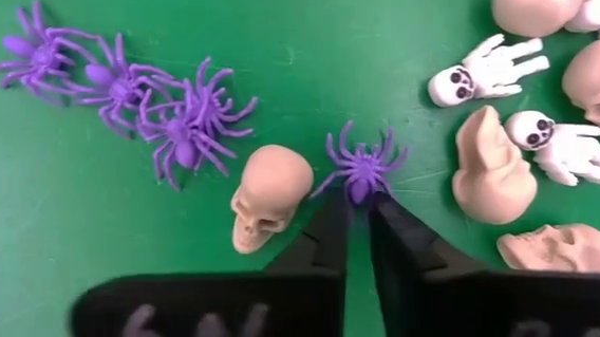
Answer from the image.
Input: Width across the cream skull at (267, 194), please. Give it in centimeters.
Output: 1.7 centimeters
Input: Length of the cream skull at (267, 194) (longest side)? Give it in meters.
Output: 0.032 meters
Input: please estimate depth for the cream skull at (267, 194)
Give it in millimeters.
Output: 89 millimeters
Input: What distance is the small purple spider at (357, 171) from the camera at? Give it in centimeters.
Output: 10.6 centimeters
